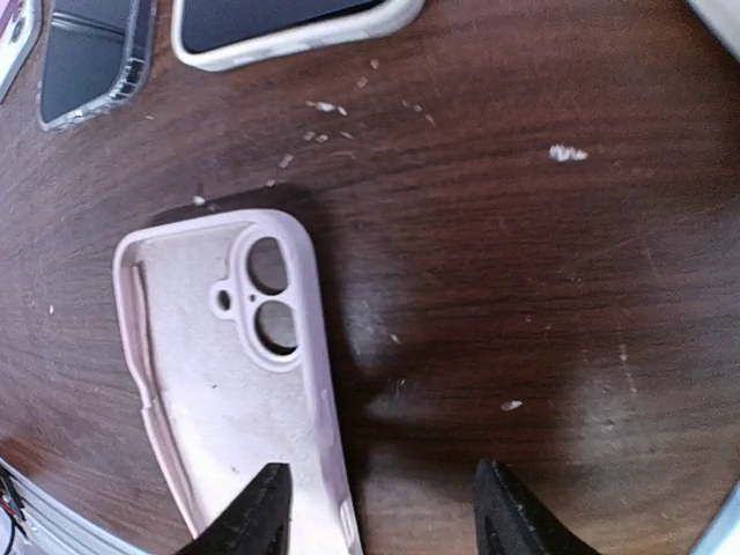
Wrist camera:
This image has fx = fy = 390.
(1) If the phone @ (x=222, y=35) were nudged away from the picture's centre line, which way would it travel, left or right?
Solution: Left
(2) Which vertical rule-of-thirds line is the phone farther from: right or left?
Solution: Right
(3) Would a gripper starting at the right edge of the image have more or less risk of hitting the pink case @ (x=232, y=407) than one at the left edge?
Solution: Less
